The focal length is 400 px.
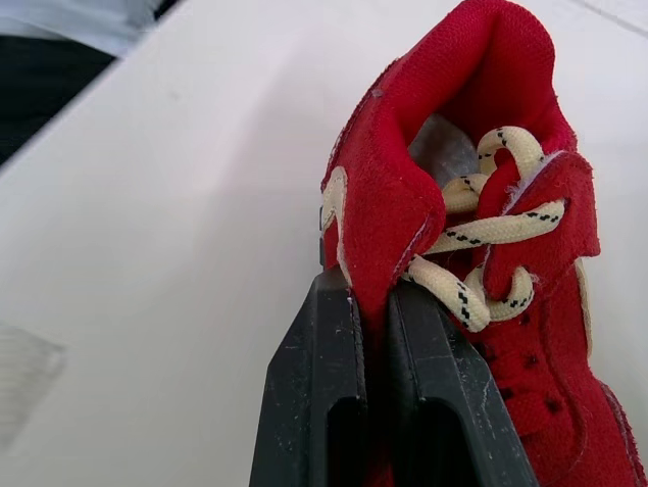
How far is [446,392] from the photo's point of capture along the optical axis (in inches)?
2.26

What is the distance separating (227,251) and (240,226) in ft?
0.034

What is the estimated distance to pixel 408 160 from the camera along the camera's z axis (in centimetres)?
7.8

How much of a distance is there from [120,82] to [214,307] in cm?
9.9

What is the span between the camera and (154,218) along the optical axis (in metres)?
0.134

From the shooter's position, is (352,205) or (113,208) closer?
(352,205)

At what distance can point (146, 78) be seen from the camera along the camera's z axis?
15.8 centimetres

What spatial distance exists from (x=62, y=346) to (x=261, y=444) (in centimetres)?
9.0

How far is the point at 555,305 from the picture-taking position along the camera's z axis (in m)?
0.085

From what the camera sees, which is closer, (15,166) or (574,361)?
(574,361)

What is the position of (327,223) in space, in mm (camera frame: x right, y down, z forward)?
(1, -5, 97)

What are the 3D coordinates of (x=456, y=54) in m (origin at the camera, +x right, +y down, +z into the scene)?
(0.030, -0.042, 0.089)

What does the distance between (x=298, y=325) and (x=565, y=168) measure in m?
0.064

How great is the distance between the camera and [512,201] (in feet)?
0.274

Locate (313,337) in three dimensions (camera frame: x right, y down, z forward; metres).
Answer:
(-0.002, 0.015, 0.066)

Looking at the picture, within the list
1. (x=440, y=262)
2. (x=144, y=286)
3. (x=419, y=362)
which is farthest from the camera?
(x=144, y=286)

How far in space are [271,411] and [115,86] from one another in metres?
0.147

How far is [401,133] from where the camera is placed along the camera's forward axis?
88mm

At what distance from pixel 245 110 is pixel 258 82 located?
0.017 meters

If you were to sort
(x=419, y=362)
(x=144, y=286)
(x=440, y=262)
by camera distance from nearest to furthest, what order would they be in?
(x=419, y=362) → (x=440, y=262) → (x=144, y=286)

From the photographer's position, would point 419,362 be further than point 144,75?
No

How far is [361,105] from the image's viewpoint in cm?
9.6

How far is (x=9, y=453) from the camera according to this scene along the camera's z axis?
10.3 cm
